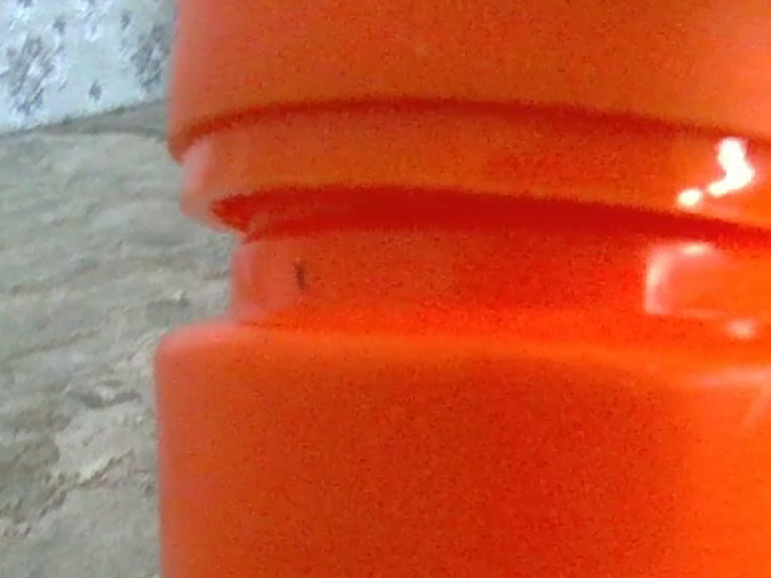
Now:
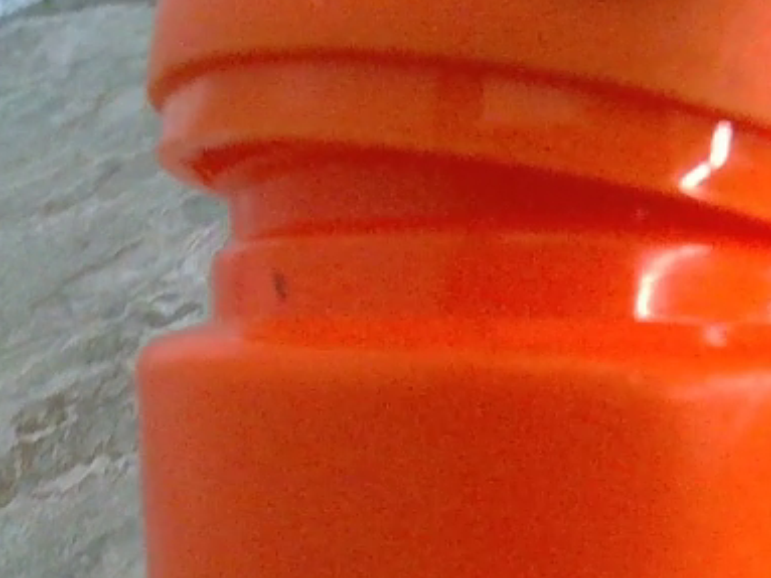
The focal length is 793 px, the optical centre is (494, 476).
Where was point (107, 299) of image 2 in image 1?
[51, 376]
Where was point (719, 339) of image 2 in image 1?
moved
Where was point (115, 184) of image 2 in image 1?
[86, 279]
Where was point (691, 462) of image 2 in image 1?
moved
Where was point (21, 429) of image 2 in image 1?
out of view
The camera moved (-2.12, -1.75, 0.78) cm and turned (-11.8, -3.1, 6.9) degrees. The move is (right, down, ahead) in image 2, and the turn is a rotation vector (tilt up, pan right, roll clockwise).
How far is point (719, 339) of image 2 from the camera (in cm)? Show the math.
Same point in image 1: it moved, so can't triangulate
Depth: about 4.9 cm
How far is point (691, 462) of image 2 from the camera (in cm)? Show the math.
Same point in image 1: it moved, so can't triangulate
Depth: about 4.4 cm
